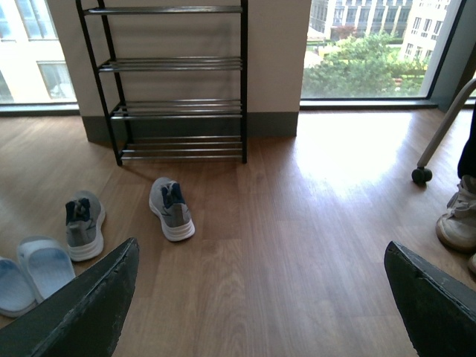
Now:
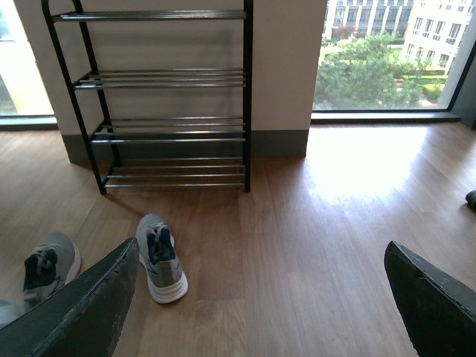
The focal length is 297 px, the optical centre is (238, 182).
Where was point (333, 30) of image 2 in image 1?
[332, 29]
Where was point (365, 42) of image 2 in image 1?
[364, 41]
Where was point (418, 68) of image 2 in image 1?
[416, 68]
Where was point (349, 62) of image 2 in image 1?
[347, 61]
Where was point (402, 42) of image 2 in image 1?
[401, 42]
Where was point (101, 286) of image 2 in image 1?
on the gripper
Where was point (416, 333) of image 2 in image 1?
on the gripper
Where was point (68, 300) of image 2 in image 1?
on the gripper
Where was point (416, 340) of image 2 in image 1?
on the gripper
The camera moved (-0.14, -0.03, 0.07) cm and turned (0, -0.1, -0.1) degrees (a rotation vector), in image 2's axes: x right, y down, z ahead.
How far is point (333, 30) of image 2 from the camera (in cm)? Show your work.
In image 1: (332, 29)
Lens distortion: small
Without the rotation = (332, 29) rotated by (0, 0.1, 0.1) degrees = (333, 29)
Parallax in y = 29 - 30 = -1 px, too small to triangulate
Depth ≈ 136.8 cm
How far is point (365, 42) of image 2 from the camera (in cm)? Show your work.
In image 1: (364, 41)
Lens distortion: small
Without the rotation = (364, 41) rotated by (0, 0.1, 0.1) degrees = (365, 41)
Parallax in y = 41 - 42 = -1 px, too small to triangulate
Depth ≈ 140.8 cm
